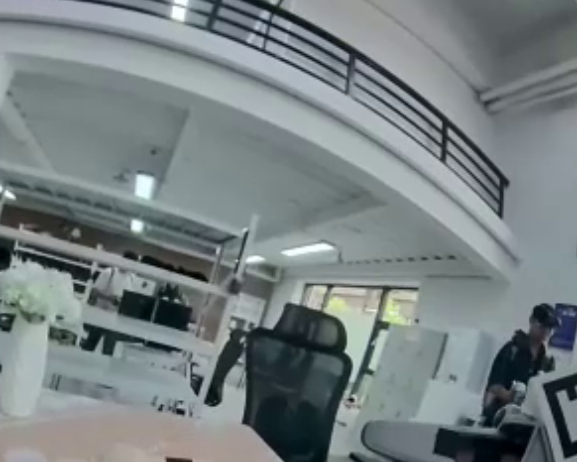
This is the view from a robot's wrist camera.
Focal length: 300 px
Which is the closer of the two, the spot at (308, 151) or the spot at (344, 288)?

spot at (308, 151)

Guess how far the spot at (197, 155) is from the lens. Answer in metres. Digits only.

3.4

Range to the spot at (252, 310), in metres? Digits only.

5.5

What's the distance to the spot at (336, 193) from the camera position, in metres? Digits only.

3.7

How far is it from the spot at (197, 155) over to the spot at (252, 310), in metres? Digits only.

3.2

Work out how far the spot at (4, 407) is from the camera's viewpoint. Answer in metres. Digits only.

0.3

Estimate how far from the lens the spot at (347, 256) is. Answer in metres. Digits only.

5.6

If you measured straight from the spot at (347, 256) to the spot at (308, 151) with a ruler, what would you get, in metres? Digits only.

3.4

